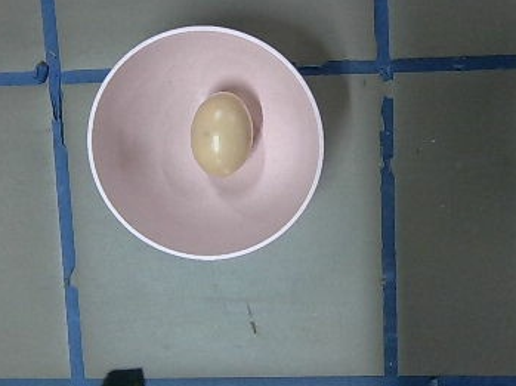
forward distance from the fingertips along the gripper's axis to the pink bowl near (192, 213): 31.1 cm.
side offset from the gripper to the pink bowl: Left: 8.4 cm.
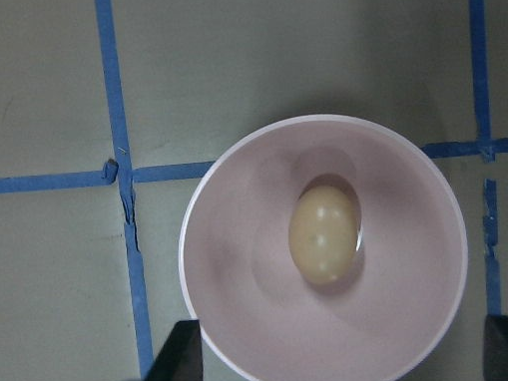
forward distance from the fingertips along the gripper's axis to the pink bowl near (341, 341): 10.7 cm.
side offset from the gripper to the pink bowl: Right: 1.0 cm.
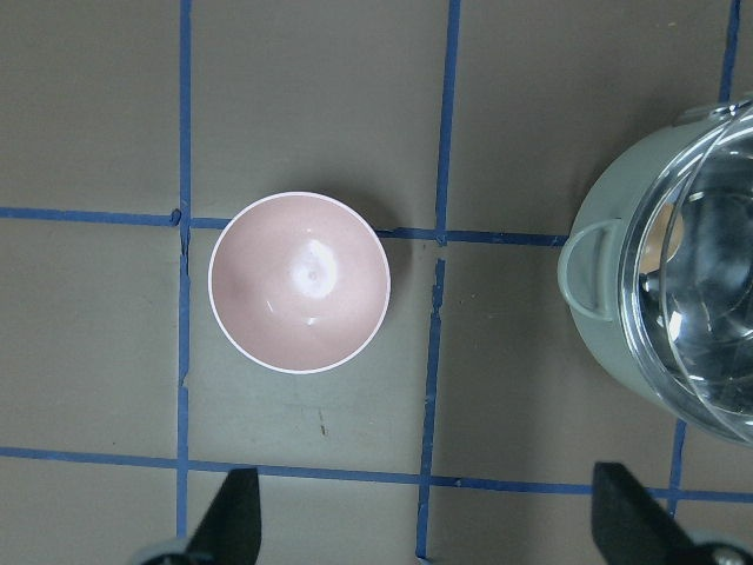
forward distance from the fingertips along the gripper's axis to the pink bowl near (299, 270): 35.1 cm.
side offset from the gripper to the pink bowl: Left: 8.7 cm.
